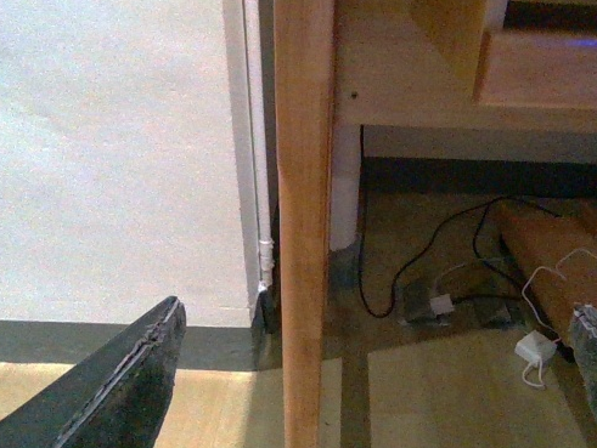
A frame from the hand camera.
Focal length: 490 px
Less than 20 inches from the camera: is that where the surface at 338,334 is? (Y/N)
N
I want to know how far the table leg at pixel 307,224 is from the camera.
15.4 inches
the depth at the surface at 79,1?
23.4 inches
Can you tell me which is farther away, the surface at 547,100 or the surface at 525,232?
the surface at 525,232
what depth is the surface at 555,63 at
10.6 inches
Depth of the surface at 348,342 from the viewer?
39.6 inches
How far from the camera would you say the surface at 383,261 is?
48.7 inches
